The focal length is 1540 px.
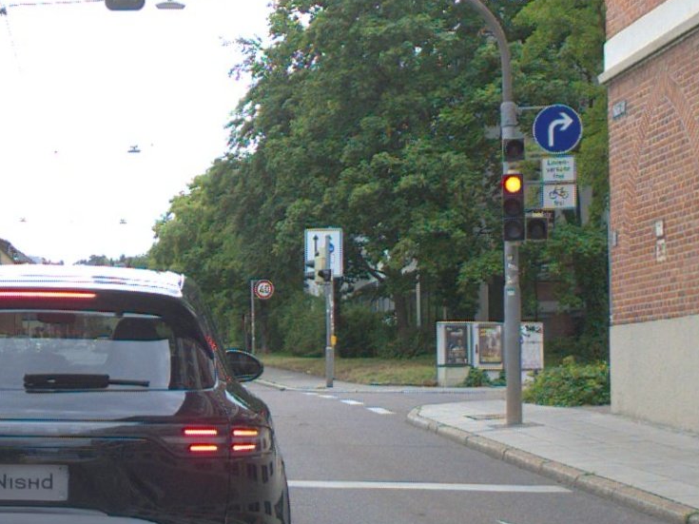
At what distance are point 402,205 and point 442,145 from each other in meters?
1.93

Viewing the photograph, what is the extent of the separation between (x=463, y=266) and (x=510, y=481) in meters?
26.6

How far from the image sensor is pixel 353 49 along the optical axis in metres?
43.8

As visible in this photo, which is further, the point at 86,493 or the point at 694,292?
the point at 694,292

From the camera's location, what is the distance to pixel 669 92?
1870cm

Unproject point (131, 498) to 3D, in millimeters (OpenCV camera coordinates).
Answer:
(-746, 779, 5233)

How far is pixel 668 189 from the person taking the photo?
61.5ft

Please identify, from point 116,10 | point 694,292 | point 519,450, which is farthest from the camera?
point 116,10

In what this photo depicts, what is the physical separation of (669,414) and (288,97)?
34343 mm

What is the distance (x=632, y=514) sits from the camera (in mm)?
12432

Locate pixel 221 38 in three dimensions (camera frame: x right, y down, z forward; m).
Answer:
(-4.66, -7.76, 55.91)

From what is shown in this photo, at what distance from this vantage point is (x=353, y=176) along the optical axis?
42.4 metres

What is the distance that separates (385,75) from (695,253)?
29.7 m

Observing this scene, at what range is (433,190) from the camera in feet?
137

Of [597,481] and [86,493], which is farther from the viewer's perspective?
[597,481]

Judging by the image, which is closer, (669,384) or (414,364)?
(669,384)

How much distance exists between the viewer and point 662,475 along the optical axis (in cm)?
1409

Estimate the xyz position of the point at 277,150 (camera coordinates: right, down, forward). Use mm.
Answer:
(-2126, -3100, 45144)

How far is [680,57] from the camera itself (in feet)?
59.8

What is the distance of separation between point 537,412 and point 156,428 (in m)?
16.4

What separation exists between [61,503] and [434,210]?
121ft

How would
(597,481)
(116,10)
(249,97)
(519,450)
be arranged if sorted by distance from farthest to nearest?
(249,97) → (116,10) → (519,450) → (597,481)

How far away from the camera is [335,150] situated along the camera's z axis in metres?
44.1
